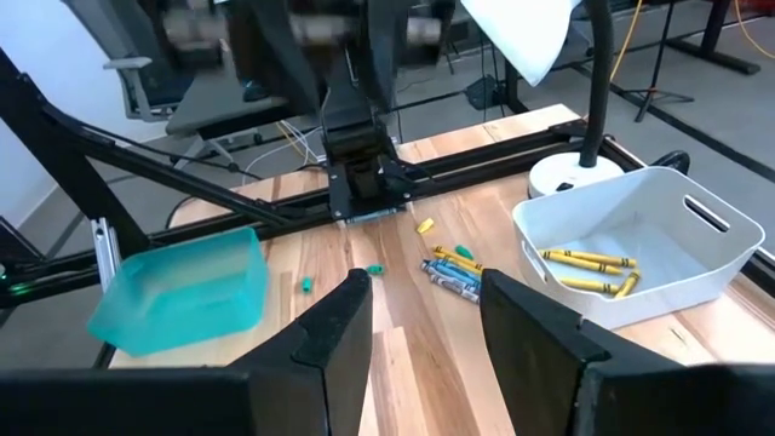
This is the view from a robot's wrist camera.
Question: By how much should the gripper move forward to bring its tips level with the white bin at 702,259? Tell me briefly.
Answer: Around 275 millimetres to go.

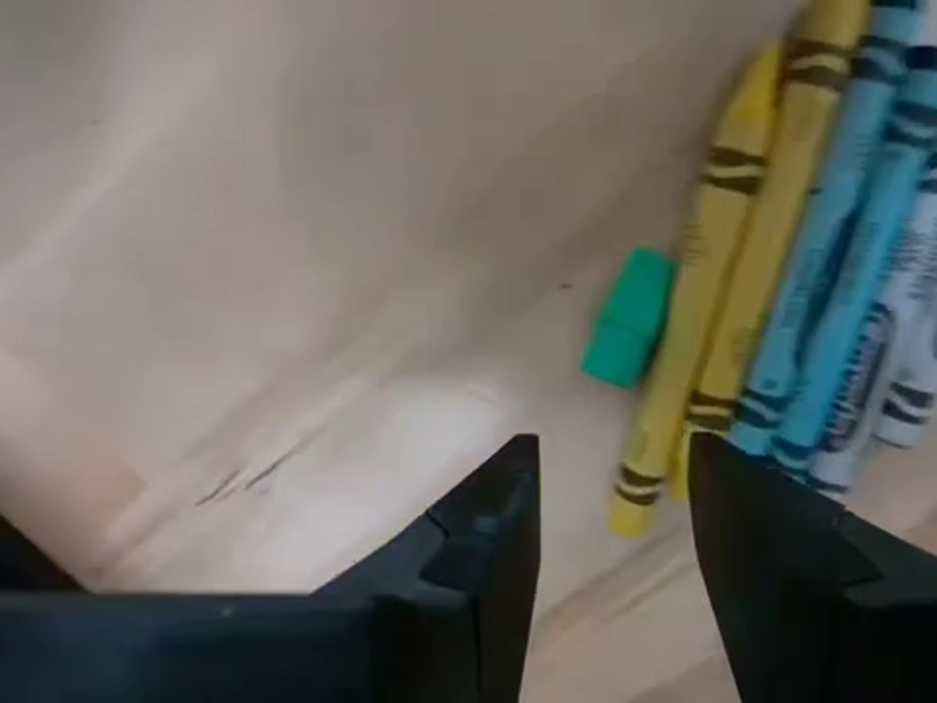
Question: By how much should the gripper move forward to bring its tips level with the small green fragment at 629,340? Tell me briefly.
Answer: Around 11 millimetres to go.

